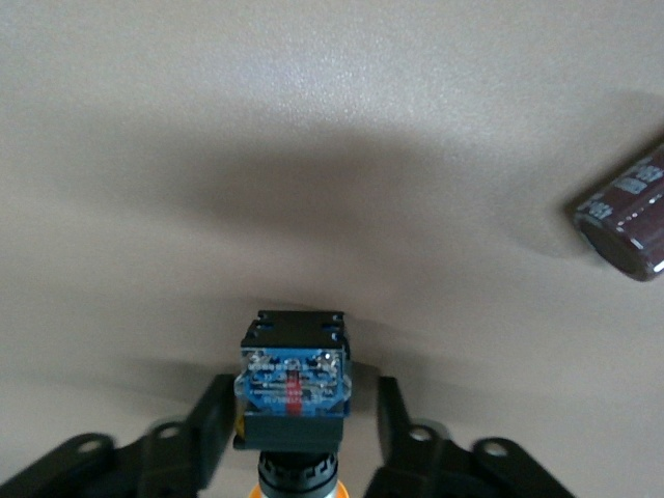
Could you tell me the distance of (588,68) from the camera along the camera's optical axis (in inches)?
4.86

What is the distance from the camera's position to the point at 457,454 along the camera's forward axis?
0.369ft

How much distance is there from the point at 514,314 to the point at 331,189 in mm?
81

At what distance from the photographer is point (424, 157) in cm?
13.2

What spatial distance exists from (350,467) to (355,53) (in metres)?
0.159

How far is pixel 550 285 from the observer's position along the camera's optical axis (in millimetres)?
143

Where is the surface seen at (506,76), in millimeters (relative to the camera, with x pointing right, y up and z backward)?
(54, 55, -125)

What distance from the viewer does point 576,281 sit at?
14.2 centimetres

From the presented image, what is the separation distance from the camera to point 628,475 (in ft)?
0.541

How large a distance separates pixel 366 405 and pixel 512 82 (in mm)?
127

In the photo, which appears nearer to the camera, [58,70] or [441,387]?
[58,70]

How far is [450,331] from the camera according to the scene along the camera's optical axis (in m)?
0.149

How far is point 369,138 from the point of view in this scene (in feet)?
0.431

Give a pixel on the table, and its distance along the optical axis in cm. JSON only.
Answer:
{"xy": [310, 123], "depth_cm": 13.1}

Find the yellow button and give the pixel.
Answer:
(341, 492)

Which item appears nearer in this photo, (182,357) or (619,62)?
(619,62)

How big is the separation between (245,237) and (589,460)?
0.165 metres

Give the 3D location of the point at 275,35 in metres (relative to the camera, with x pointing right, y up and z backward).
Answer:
(-0.018, 0.067, -0.124)
